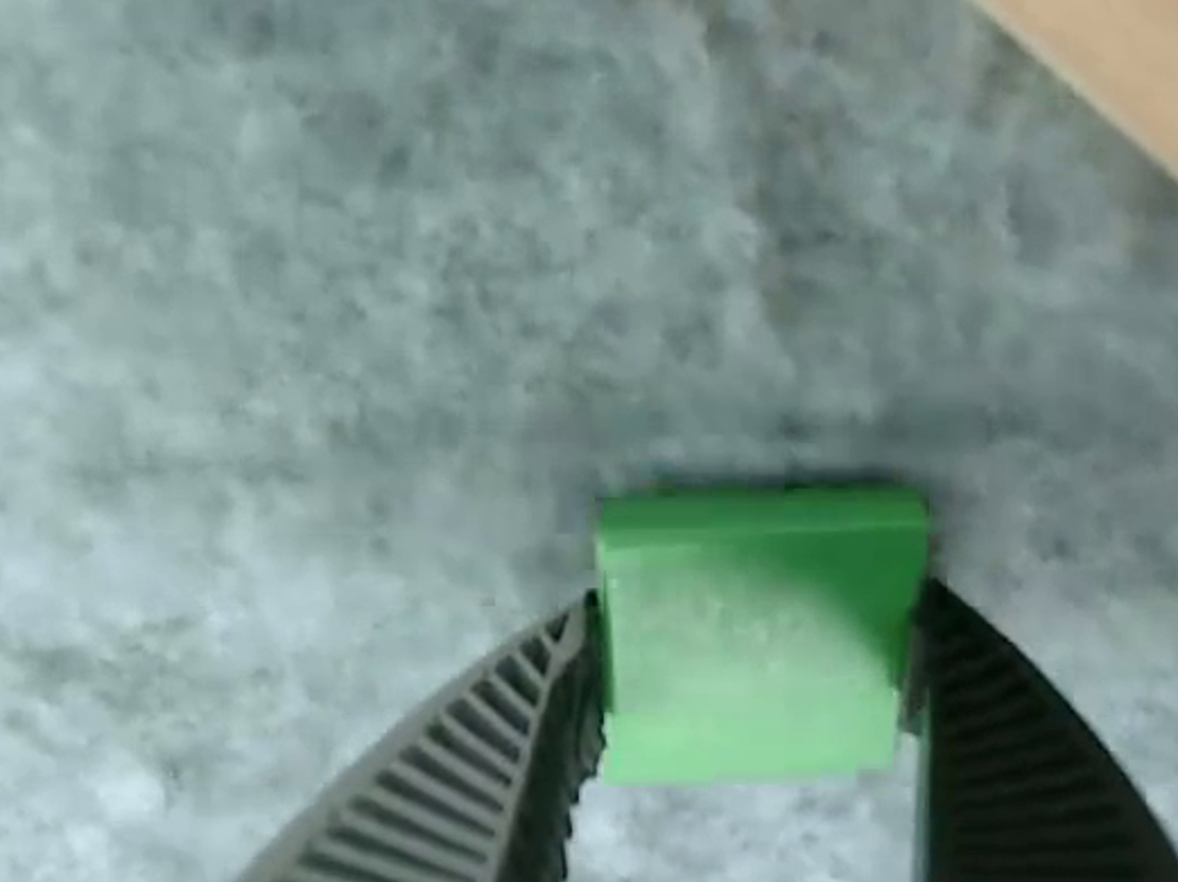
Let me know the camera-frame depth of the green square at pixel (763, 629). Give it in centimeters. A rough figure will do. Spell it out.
Twelve centimetres.

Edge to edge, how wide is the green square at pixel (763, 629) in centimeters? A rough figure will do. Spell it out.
Four centimetres.

